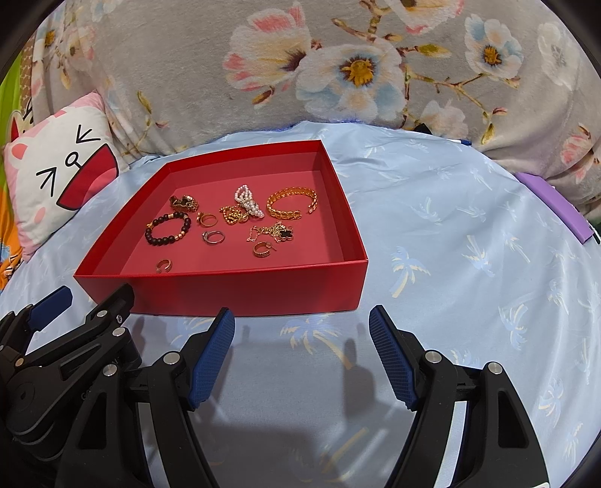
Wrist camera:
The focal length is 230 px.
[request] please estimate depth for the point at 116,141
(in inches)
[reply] 17.5
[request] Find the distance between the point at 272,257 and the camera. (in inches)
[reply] 8.1
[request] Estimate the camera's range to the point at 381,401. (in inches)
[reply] 4.3
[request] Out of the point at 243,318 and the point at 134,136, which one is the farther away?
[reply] point at 134,136
